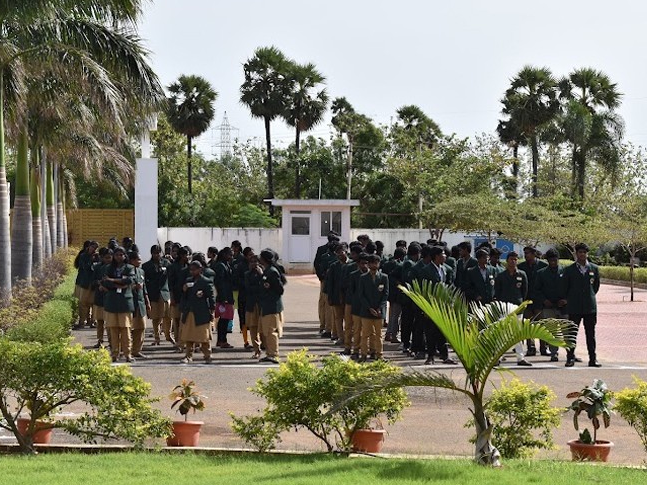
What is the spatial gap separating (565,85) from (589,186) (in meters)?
6.48

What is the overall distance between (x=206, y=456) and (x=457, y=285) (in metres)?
9.01

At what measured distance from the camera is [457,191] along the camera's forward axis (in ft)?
162

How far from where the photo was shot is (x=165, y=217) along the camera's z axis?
53151mm

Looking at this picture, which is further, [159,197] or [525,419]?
[159,197]

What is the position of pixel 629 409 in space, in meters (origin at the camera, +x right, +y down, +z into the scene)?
(2.46, 1.35, 9.08)

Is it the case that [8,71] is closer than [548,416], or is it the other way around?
[548,416]

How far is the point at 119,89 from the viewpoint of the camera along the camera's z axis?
2142cm

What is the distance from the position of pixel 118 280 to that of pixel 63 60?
5.50m

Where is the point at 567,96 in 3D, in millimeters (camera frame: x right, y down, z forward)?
(12233, -7320, 56464)

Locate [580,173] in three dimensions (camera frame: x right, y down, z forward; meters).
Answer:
(12.97, -3.48, 56.84)

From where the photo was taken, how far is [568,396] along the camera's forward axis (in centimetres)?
954

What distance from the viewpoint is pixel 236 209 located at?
54.8 m

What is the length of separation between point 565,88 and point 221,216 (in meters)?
18.4

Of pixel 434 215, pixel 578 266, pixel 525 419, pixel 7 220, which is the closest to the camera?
pixel 525 419

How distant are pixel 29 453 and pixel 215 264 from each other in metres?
9.77

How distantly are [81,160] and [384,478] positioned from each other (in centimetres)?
2970

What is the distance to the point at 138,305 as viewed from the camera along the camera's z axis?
16940mm

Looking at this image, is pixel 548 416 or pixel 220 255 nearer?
pixel 548 416

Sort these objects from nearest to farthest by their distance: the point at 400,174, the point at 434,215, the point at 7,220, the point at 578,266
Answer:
the point at 578,266, the point at 7,220, the point at 434,215, the point at 400,174

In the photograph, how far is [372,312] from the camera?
16410 mm

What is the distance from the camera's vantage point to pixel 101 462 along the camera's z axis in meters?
8.73

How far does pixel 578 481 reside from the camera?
7689 mm
